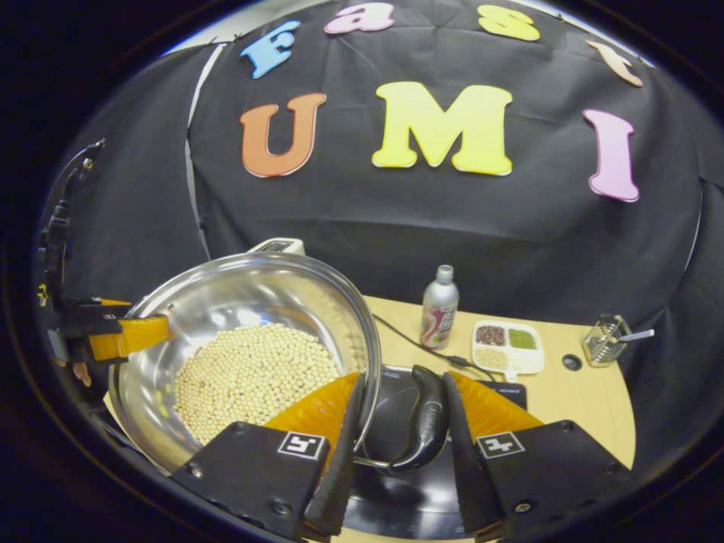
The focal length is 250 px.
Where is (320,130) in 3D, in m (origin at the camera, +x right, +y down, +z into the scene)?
(-0.138, -0.458, 0.593)

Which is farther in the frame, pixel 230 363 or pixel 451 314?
pixel 451 314

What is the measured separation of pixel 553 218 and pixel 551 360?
41.1cm

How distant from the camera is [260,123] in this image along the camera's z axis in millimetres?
611

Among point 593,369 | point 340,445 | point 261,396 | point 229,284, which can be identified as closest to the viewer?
point 340,445

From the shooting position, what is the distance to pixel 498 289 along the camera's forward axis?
638 mm

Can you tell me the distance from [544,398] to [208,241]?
115.8cm

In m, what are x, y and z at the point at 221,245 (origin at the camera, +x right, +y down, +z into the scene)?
(-0.562, -0.116, 0.850)

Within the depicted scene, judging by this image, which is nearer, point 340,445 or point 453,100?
point 340,445

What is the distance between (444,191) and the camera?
58.6 cm

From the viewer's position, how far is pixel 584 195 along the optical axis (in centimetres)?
40.6

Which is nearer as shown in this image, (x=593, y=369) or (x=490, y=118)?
(x=593, y=369)

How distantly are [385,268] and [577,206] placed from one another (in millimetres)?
607

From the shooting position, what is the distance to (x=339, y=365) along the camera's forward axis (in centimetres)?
20.2

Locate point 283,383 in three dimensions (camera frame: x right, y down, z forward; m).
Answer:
(-0.073, 0.109, 0.188)

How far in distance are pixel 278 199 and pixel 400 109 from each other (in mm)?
482

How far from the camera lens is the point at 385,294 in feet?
2.608

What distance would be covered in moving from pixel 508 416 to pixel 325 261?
771mm

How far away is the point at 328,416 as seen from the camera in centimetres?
9.1

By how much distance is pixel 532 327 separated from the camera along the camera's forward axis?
18.79 inches

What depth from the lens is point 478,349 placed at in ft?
1.462

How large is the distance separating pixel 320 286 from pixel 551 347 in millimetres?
528

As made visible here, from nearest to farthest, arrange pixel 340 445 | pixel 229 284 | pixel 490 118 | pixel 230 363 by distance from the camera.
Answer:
1. pixel 340 445
2. pixel 230 363
3. pixel 229 284
4. pixel 490 118
